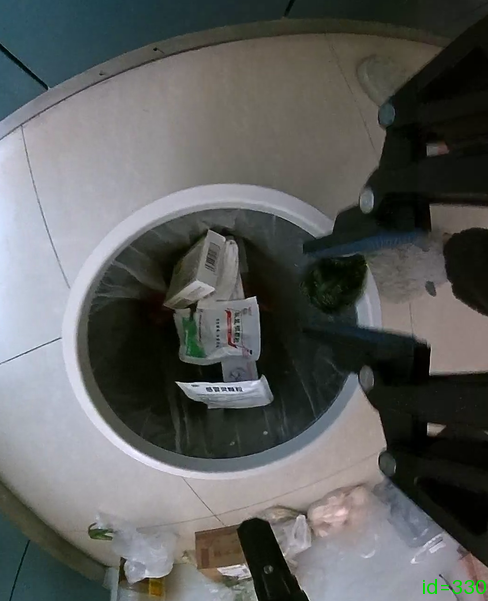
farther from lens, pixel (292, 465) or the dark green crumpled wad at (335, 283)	pixel (292, 465)
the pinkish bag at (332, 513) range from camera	61 cm
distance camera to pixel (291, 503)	62 cm
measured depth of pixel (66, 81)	27 cm
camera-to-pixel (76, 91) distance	28 cm
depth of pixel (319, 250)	11 cm
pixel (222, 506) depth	58 cm
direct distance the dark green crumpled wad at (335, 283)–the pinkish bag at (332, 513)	80 cm
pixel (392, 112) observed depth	6 cm
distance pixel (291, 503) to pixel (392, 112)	82 cm
